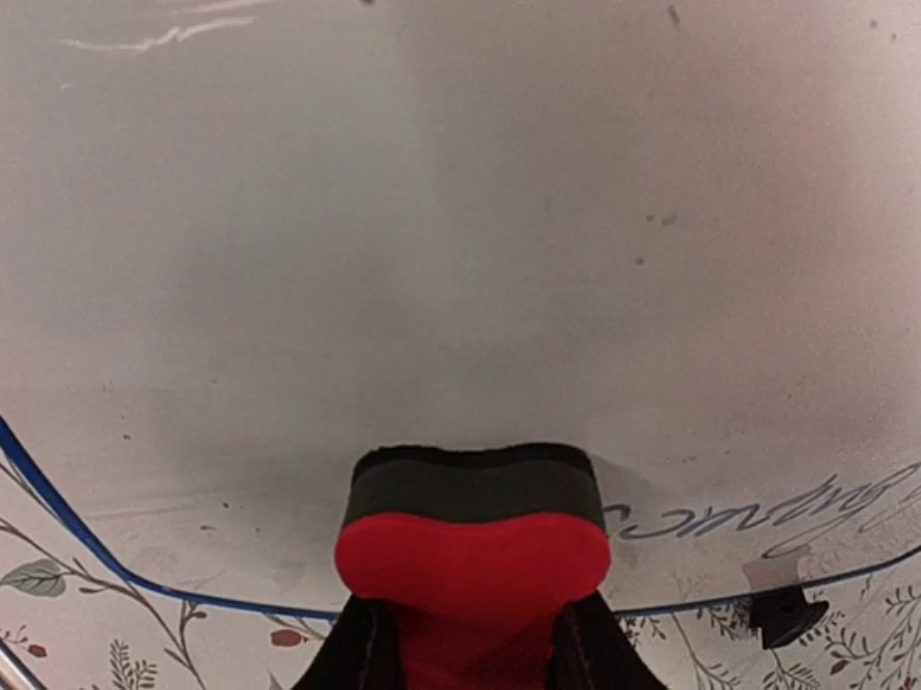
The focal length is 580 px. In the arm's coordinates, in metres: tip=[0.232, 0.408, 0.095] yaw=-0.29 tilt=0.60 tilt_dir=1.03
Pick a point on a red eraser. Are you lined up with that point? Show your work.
Red eraser: pixel (472, 529)
Spot straight below the gripper: (475, 576)
Offset right in the image ≈ -0.005 m
Offset up in the image ≈ 0.017 m
Image right, in the arm's axes = (cos(yaw), sin(yaw)) = (cos(-0.29), sin(-0.29)) = (0.958, -0.286)
Image up, in the arm's axes = (-sin(yaw), cos(yaw)) = (0.286, 0.958)
Move = offset right * image right + offset up * image up = -0.005 * (0.958, -0.286) + 0.017 * (0.286, 0.958) = (0.000, 0.018) m
Goal = tip + move = (0.232, 0.408) + (0.000, 0.018) = (0.232, 0.426) m
Length of the move = sqrt(0.000^2 + 0.018^2) = 0.018 m
Lined up (within 0.02 m)? 0.018 < 0.02, so yes
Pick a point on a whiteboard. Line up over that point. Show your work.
Whiteboard: pixel (465, 187)
Spot straight below the gripper: (475, 576)
Offset right in the image ≈ -0.008 m
Offset up in the image ≈ 0.055 m
Image right, in the arm's axes = (cos(yaw), sin(yaw)) = (cos(-0.29), sin(-0.29)) = (0.958, -0.286)
Image up, in the arm's axes = (-sin(yaw), cos(yaw)) = (0.286, 0.958)
Move = offset right * image right + offset up * image up = -0.008 * (0.958, -0.286) + 0.055 * (0.286, 0.958) = (0.008, 0.055) m
Goal = tip + move = (0.232, 0.408) + (0.008, 0.055) = (0.240, 0.463) m
Length of the move = sqrt(0.008^2 + 0.055^2) = 0.056 m
Already lined up (within 0.02 m)? 0.056 >= 0.02, so no
